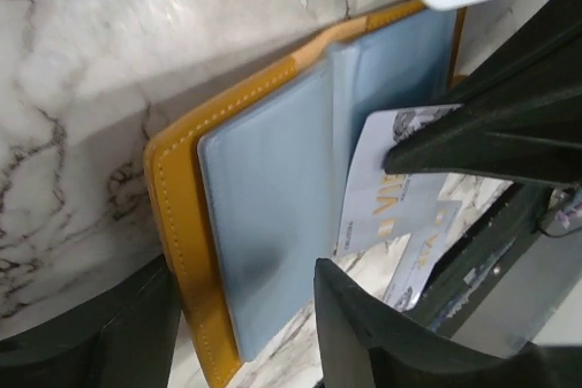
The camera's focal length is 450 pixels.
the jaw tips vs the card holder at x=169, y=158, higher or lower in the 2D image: lower
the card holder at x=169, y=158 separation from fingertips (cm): 5
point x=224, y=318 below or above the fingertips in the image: below
